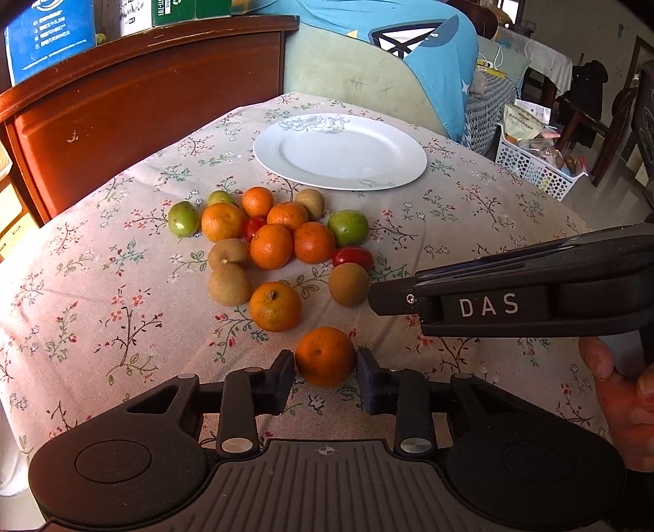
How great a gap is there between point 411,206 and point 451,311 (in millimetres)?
216

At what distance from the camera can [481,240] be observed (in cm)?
26.7

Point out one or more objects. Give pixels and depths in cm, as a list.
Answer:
- wooden headboard (143, 94): 27.4 cm
- white empty plate (339, 152): 34.0 cm
- white basket (531, 163): 97.0 cm

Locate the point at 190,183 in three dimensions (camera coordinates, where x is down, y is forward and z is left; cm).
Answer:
(-10.7, 29.0, 14.7)

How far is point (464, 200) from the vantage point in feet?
0.994

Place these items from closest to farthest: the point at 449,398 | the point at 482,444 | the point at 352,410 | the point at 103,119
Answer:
the point at 482,444 < the point at 449,398 < the point at 352,410 < the point at 103,119

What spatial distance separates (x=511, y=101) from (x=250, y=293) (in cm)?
163.4

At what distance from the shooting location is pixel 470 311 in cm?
8.8

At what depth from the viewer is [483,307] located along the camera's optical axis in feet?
0.274

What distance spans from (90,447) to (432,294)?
4.30 inches

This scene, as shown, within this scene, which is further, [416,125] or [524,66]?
[524,66]

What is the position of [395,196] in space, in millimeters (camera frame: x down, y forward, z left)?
(-88, 295, -68)

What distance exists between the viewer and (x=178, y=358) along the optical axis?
0.167 meters

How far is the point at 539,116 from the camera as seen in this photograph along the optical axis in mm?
1025

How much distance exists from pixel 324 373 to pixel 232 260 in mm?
106

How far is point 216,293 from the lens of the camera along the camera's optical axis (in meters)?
0.181

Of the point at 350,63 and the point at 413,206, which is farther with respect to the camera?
the point at 350,63

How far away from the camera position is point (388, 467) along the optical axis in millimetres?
54
